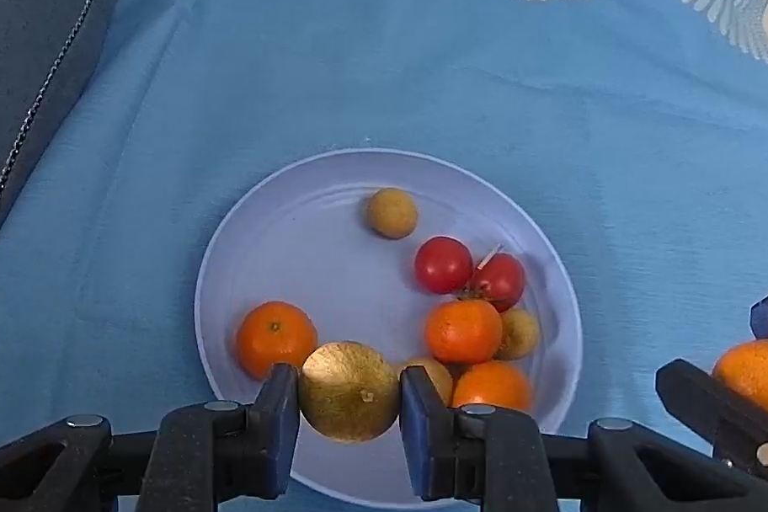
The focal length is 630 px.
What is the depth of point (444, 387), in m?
0.279
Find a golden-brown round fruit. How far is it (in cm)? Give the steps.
Location: (349, 392)
Edge pixels: (349, 342), (349, 442)
Size in the image = 442 - 342 = 100 px
Real size ≈ 2.3 cm
Depth = focal length · real size / size in the image = 630 · 2.3 / 100 = 14.5 cm
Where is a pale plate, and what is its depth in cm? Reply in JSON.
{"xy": [285, 221], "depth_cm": 32.9}
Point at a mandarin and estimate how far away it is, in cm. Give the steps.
Location: (276, 337)
Edge pixels: (233, 353), (312, 323)
Size in the image = √((312 - 233)² + (353 - 323)²) = 85 px
Real size ≈ 3.9 cm
Depth = focal length · real size / size in the image = 630 · 3.9 / 85 = 28.9 cm
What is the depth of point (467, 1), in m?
0.468
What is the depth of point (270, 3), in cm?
43.2
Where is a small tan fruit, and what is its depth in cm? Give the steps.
Location: (392, 211)
Edge pixels: (365, 213), (418, 213)
Size in the image = 418 - 365 = 53 px
Real size ≈ 2.8 cm
Depth = focal length · real size / size in the image = 630 · 2.8 / 53 = 33.3 cm
